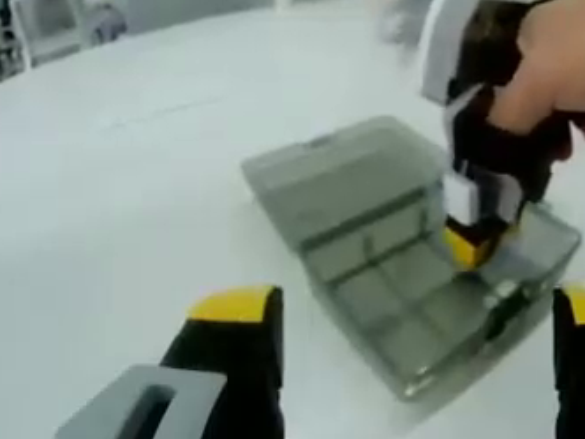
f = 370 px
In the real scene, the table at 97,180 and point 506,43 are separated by 43.8 cm, point to point.
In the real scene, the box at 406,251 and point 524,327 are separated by 10.9 cm, point to point.
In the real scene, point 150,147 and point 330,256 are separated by 30.6 cm, point to point.
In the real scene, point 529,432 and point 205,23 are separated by 110.2 cm, point to point.
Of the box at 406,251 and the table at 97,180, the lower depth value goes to the box.
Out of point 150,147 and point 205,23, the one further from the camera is point 205,23.
